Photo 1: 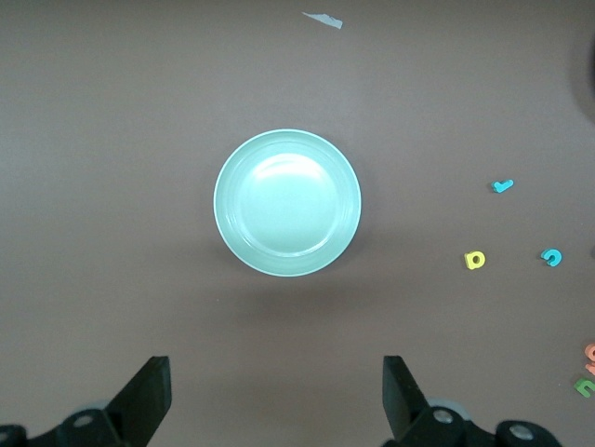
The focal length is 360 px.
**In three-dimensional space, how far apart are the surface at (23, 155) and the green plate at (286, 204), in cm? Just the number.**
37.5

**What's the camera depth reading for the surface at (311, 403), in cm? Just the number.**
54.5

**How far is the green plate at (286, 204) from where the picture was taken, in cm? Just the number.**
50.1

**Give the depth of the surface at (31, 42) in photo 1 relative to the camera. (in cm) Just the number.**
48.1

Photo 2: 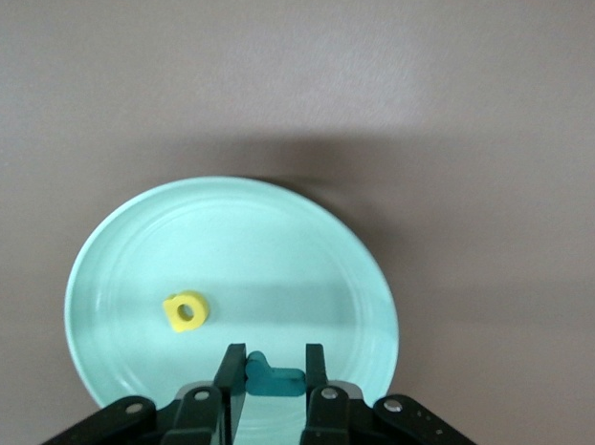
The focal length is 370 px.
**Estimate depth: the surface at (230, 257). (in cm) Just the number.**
22.3

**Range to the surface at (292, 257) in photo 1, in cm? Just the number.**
50.7

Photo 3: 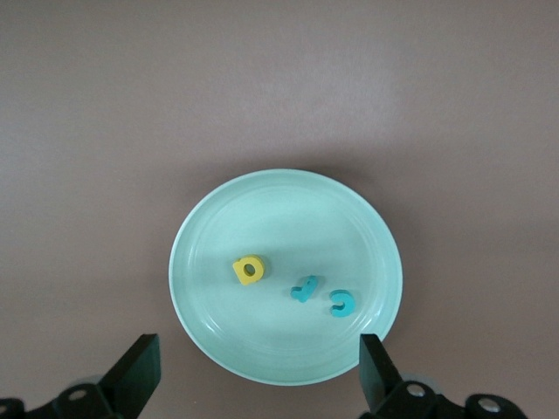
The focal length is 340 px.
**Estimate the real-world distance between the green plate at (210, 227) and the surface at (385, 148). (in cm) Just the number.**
16.3

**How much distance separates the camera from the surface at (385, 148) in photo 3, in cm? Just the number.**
28.4

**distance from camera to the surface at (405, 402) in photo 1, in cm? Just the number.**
11.5

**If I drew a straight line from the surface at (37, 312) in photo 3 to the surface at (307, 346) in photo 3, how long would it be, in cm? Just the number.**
27.3

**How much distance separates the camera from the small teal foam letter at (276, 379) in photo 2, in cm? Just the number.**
15.1

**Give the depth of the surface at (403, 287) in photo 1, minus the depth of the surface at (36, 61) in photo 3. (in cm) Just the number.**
23.8

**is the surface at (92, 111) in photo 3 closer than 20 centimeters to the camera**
no

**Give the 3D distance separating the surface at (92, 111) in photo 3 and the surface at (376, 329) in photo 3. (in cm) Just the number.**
31.2

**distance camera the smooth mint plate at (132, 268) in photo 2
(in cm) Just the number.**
22.3

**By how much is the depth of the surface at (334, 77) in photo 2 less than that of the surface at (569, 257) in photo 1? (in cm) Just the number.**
31.7

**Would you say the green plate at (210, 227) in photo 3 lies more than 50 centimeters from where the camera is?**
no

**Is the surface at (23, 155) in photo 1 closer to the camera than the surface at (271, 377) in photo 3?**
no

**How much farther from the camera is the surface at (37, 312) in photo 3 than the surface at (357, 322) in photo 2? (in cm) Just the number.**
11.5

